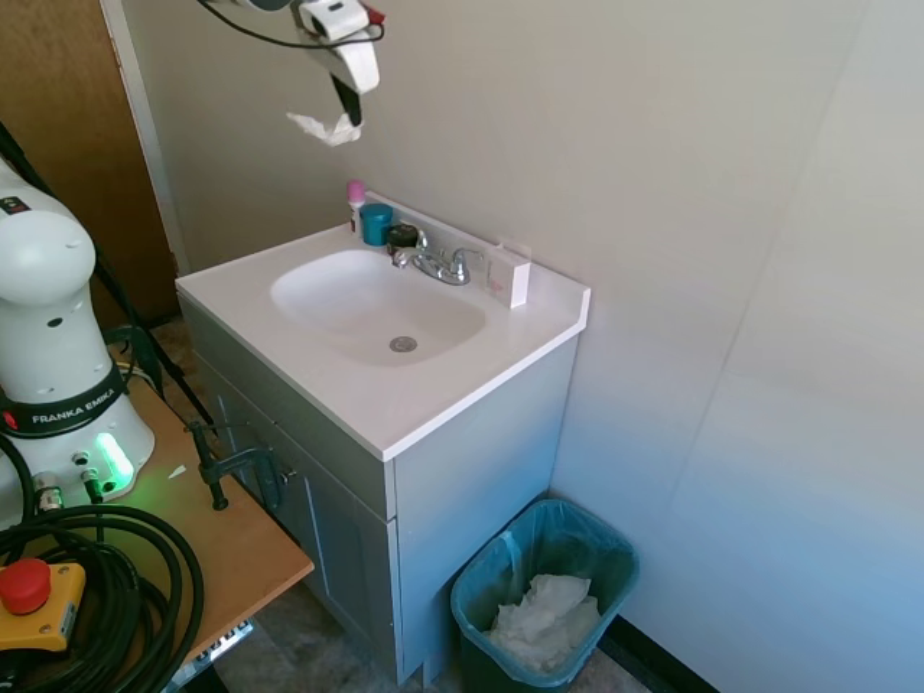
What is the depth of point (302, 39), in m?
0.916
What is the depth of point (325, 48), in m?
0.851
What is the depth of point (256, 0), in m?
0.701
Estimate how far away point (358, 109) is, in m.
0.944
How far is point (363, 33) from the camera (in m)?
0.795
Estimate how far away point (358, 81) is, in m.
0.820
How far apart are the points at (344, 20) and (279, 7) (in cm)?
8.8
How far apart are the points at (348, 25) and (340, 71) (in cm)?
8.4
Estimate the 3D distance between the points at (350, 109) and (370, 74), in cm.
12.2
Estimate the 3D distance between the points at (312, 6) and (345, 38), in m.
0.059
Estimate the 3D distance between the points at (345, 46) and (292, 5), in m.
0.098
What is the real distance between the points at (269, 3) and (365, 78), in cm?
15.8
